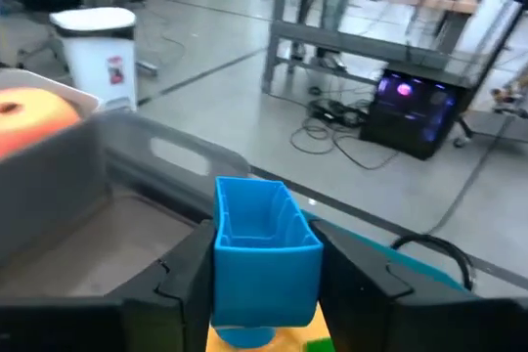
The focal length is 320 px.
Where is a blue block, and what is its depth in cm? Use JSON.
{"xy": [257, 240], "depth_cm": 13.6}
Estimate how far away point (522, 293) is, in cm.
123.5
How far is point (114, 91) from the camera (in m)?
1.974
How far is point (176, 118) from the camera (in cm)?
213.9
